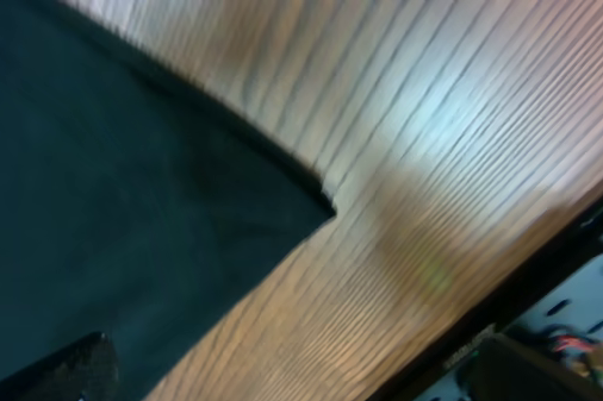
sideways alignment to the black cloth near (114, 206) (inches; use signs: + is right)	-3.6
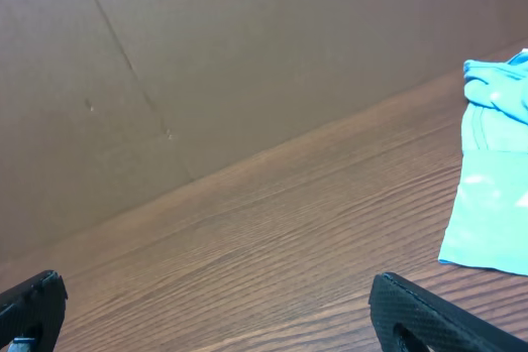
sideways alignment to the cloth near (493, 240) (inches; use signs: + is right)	9.1
